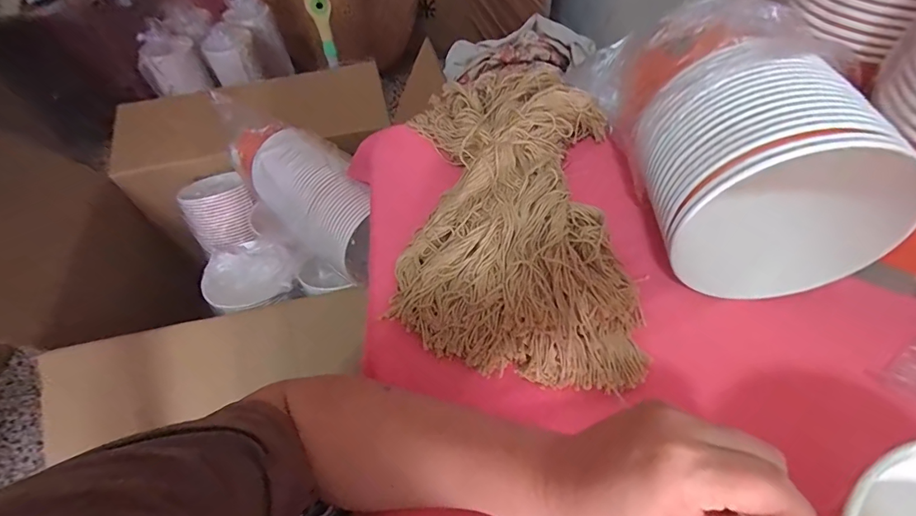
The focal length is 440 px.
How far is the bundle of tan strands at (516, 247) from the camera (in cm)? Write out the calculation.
Opposite edges: (540, 63), (542, 386)
Physical size ≈ 33.3 cm
Size in the image = √((542 - 540)² + (386 - 63)²) = 323 px
Distance = focal length · physical size / size in the image = 440 · 33.3 / 323 = 45.4 cm
